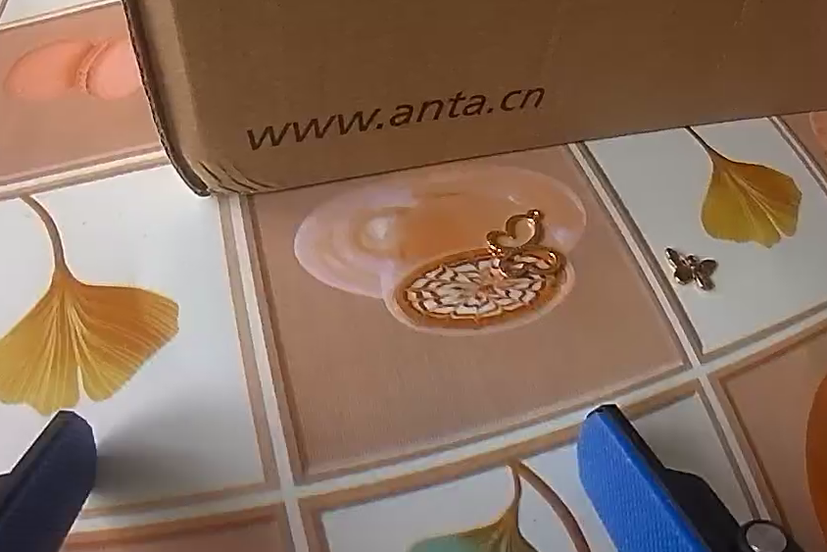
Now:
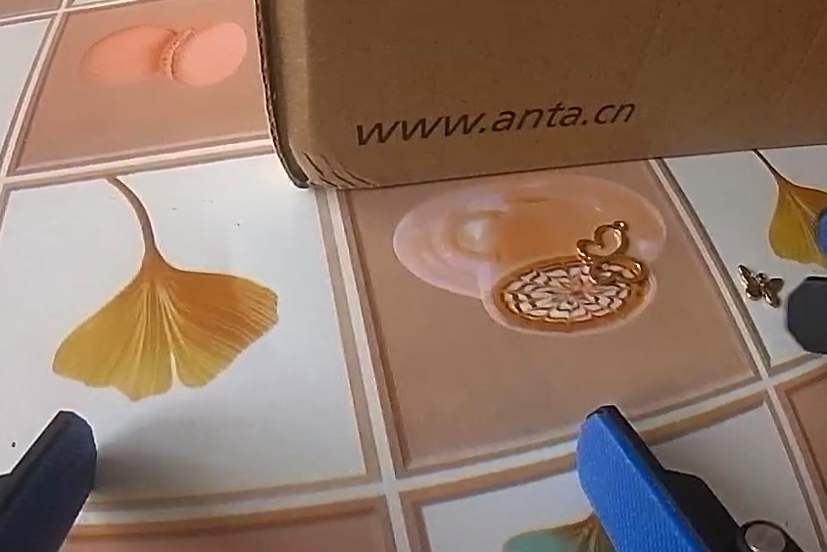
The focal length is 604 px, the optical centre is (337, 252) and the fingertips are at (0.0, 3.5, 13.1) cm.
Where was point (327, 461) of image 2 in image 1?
[229, 469]
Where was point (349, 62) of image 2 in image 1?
[230, 67]
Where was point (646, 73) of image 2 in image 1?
[553, 56]
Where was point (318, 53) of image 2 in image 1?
[197, 61]
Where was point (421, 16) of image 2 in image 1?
[296, 15]
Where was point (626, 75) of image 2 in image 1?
[531, 60]
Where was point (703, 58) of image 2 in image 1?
[615, 36]
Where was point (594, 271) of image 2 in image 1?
[505, 264]
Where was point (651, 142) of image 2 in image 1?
[567, 126]
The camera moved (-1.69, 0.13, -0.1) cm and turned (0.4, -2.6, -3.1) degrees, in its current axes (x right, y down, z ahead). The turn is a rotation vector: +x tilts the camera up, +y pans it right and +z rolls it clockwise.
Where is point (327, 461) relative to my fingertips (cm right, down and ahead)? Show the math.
Match in image 1: (229, 469)
Lens distortion: too large to triangulate
Depth ≈ 11.3 cm
Right of the camera ≈ -0.2 cm
Down from the camera ≈ 4.1 cm
From the fingertips = (right, down, depth) - fingertips = (-0.2, 4.1, 11.3) - (0.0, 3.5, 13.1) = (-0.2, 0.6, -1.8) cm
Is that point where the fingertips would close? yes
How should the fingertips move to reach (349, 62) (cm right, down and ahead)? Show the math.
Match in image 1: (230, 67)
Lens distortion: small
With the camera's turn undone = (230, 67) rotated by (-0.4, 2.6, 3.1) degrees = (268, 68)
Disparity in x = 268 - 349 = -81 px
Pixels from centre = 268 - 337 = -69 px
Depth = (focal length · move right - pixels from centre · move ahead) / disparity = (604 · (-1.69) - (-69) · (-0.1)) / (-81) = (-1020.76 - 6.9) / (-81) = -1027.66 / (-81) = 12.7 cm
Right of the camera = (x - centre x) · depth / focal length = (349 - 337) · 12.7 / 604 = 0.3 cm
Down from the camera = (y - centre y) · depth / focal length = (62 - 252) · 12.7 / 604 = -4.0 cm
From the fingertips = (right, down, depth) - fingertips = (0.3, -4.0, 12.7) - (0.0, 3.5, 13.1) = (0.3, -7.5, -0.4) cm
Is that point where the fingertips would close? no
